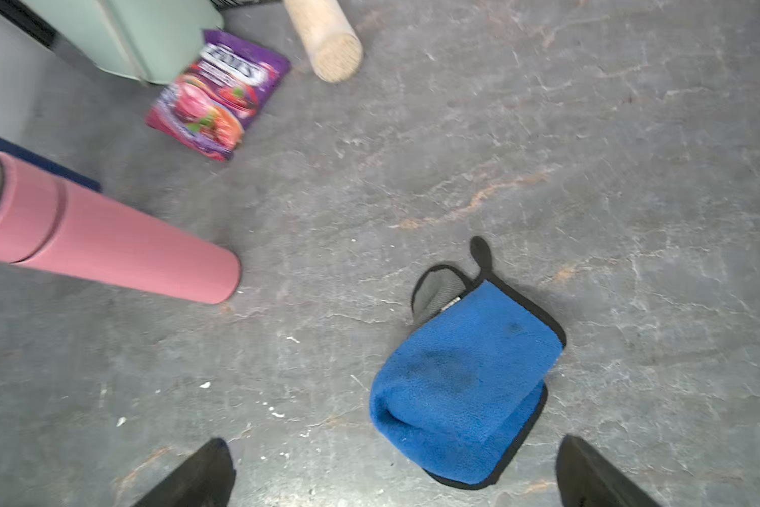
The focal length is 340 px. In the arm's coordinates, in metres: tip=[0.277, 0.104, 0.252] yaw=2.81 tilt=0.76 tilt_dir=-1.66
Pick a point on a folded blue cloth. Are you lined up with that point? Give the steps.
Folded blue cloth: at (462, 383)
Going straight down, the gripper lands at: (451, 393)
Gap right in the picture ≈ 0.009 m
Gap up in the picture ≈ 0.006 m
Picture right, in the arm's axes = (cos(yaw), sin(yaw)) = (cos(2.81), sin(2.81)) = (-0.946, 0.326)
Picture up, in the arm's axes = (-sin(yaw), cos(yaw)) = (-0.326, -0.946)
Move = gap right × picture right + gap up × picture up = 0.009 × (-0.946, 0.326) + 0.006 × (-0.326, -0.946) = (-0.010, -0.003) m
Goal = tip + move = (0.277, 0.104) + (-0.010, -0.003) = (0.267, 0.101) m
Length of the move = √((-0.010)² + (-0.003)²) = 0.010 m
Lined up (within 0.02 m)? 0.010 < 0.02, so yes
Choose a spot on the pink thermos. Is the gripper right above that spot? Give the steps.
Pink thermos: at (105, 247)
Going straight down, the gripper lands at: (451, 393)
Gap right in the picture ≈ -0.259 m
Gap up in the picture ≈ 0.102 m
Picture right, in the arm's axes = (cos(yaw), sin(yaw)) = (cos(2.81), sin(2.81)) = (-0.946, 0.326)
Picture up, in the arm's axes = (-sin(yaw), cos(yaw)) = (-0.326, -0.946)
Move = gap right × picture right + gap up × picture up = -0.259 × (-0.946, 0.326) + 0.102 × (-0.326, -0.946) = (0.212, -0.181) m
Goal = tip + move = (0.277, 0.104) + (0.212, -0.181) = (0.489, -0.077) m
Length of the move = √(0.212² + (-0.181)²) = 0.279 m
Lined up (within 0.02 m)? 0.279 ≥ 0.02, so no
